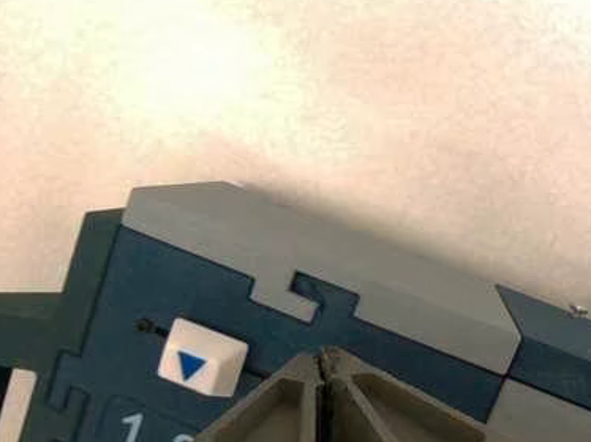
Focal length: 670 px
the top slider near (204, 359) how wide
1.9 centimetres

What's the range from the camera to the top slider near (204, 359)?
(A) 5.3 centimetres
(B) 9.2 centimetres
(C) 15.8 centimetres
C

